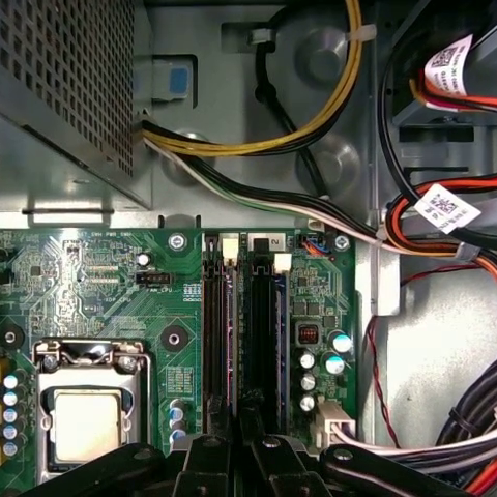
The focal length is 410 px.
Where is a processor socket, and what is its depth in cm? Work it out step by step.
Position in the image: (92, 382)
Edges: (37, 411), (148, 407)
Size in pixels = sqrt((148 - 37)**2 + (411 - 407)**2) = 111 px
Physical size ~ 4.9 cm
Distance from the camera = focal length * physical size / size in pixels = 410 * 4.9 / 111 = 18.1 cm
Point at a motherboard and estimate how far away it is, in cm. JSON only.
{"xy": [39, 351], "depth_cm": 18.2}
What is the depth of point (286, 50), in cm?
19.3
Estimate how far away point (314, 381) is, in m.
0.17
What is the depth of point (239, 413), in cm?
13.2
